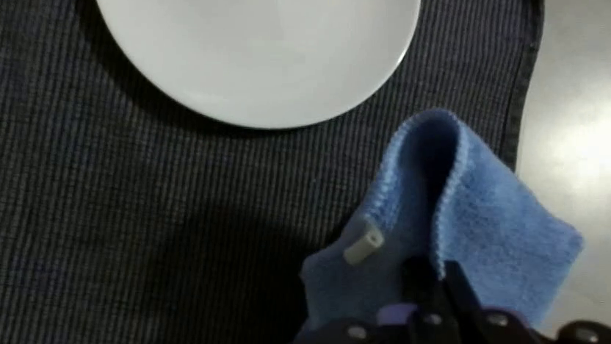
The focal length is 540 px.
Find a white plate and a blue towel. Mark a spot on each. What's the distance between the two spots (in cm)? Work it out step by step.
White plate: at (270, 45), depth ≈ 23.7 cm
Blue towel: at (449, 209), depth ≈ 15.5 cm
Difference in the image plane ≈ 9.8 cm
Depth difference = 23.7 − 15.5 = 8.2 cm
Distance = √(difference in the image plane² + depth difference²) = √(9.8² + 8.2²) = 12.8 cm
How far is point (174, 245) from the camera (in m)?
0.227
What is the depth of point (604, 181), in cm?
27.6
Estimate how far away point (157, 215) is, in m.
0.227
